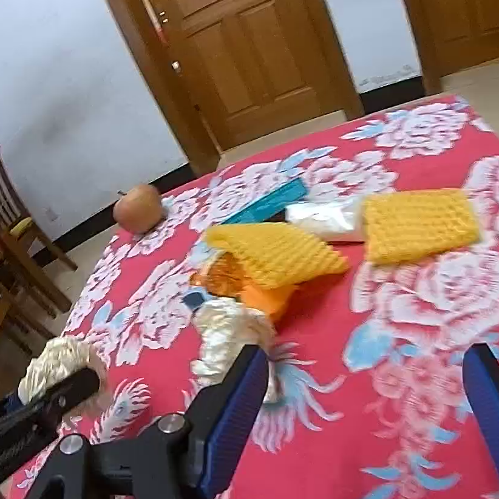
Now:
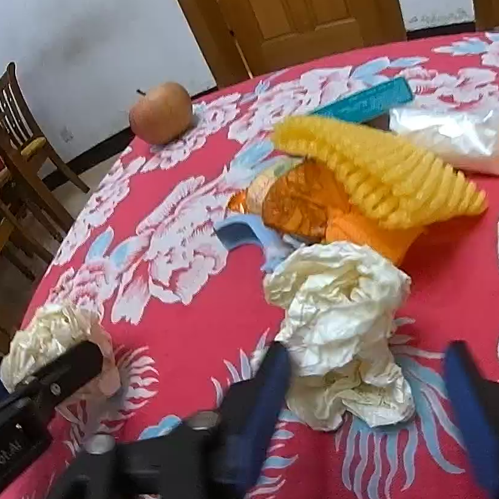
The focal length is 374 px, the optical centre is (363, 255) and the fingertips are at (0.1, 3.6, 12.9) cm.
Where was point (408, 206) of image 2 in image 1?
[274, 275]
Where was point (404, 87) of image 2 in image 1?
[300, 185]
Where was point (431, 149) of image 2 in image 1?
[313, 231]
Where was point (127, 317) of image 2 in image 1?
[127, 361]
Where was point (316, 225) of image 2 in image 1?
[236, 290]
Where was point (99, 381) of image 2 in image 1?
[97, 398]
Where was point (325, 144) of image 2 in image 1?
[231, 242]
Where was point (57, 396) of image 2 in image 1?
[63, 407]
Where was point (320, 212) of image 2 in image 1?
[237, 282]
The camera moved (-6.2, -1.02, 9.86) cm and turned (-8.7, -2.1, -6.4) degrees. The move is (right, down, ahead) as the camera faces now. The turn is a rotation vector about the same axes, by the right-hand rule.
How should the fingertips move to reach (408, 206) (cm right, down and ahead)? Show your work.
Match in image 1: (274, 275)
Lens distortion: small
Without the rotation = (274, 275) rotated by (8.7, 2.1, 6.4) degrees = (289, 209)
Parallax in x = 289 − 408 = -119 px
Pixels from centre = 289 − 363 = -74 px
Depth = (focal length × move right − pixels from centre × move ahead) / parallax = (374 × (-6.2) − (-74) × 9.86) / (-119) = (-2318.8 − (-729.64)) / (-119) = -1589.16 / (-119) = 13.4 cm
Right of the camera = (x − centre x) × depth / focal length = (408 − 363) × 13.4 / 374 = 1.6 cm
Down from the camera = (y − centre y) × depth / focal length = (206 − 255) × 13.4 / 374 = -1.8 cm
From the fingertips = (right, down, depth) − fingertips = (1.6, -1.8, 13.4) − (0.1, 3.6, 12.9) = (1.5, -5.4, 0.5) cm
Between the fingers? no
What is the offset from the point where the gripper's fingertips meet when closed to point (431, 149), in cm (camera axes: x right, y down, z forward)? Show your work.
Match in image 1: (313, 231)
Lens distortion: small
Without the rotation = (313, 231) rotated by (8.7, 2.1, 6.4) degrees = (332, 168)
Parallax in x = 332 − 431 = -99 px
Pixels from centre = 332 − 363 = -31 px
Depth = (focal length × move right − pixels from centre × move ahead) / parallax = (374 × (-6.2) − (-31) × 9.86) / (-99) = (-2318.8 − (-305.66)) / (-99) = -2013.14 / (-99) = 20.3 cm
Right of the camera ≈ 3.9 cm
Down from the camera ≈ -6.0 cm
From the fingertips = (right, down, depth) − fingertips = (3.9, -6.0, 20.3) − (0.1, 3.6, 12.9) = (3.8, -9.6, 7.4) cm
Between the fingers? no
